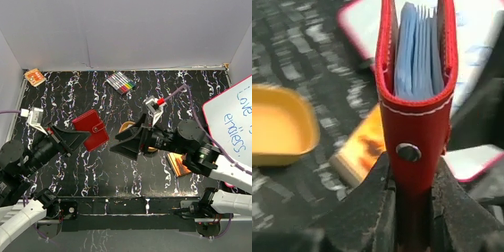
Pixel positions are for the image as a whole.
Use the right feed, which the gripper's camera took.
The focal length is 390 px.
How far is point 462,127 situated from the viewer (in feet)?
0.790

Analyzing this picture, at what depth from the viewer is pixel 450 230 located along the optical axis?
76 millimetres

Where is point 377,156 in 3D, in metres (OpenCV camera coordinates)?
(0.001, 0.049, 0.642)

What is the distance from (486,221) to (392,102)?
3.5 centimetres

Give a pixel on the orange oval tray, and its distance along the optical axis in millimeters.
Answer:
(285, 130), 574 millimeters

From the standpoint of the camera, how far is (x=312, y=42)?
717 mm

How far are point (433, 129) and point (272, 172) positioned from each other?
463 mm

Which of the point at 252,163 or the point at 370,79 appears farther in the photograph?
the point at 370,79

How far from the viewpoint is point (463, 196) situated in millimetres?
98

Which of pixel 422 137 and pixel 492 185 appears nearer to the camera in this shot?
pixel 422 137

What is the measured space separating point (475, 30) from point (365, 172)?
370 millimetres

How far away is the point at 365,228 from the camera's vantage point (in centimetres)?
7.9

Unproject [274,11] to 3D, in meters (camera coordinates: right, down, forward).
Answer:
(-0.180, -0.203, 0.698)

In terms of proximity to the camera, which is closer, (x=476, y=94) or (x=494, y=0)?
(x=476, y=94)

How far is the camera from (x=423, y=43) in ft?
0.383

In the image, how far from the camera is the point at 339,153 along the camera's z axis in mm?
592

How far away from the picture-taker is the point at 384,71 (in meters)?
0.102

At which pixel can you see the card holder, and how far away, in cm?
[415,121], 9.5 cm

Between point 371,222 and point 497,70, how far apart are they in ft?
0.647
